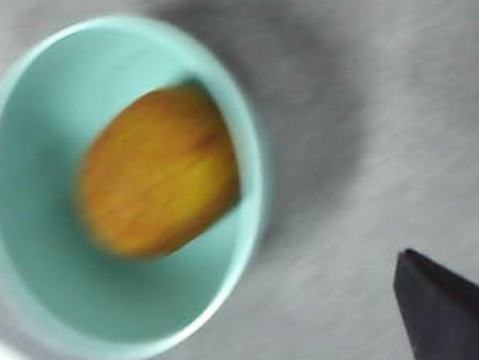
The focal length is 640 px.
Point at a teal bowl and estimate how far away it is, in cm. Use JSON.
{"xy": [101, 308], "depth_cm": 25.3}
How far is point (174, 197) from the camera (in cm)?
23.1
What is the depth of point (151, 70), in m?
0.253
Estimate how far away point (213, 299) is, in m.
0.214
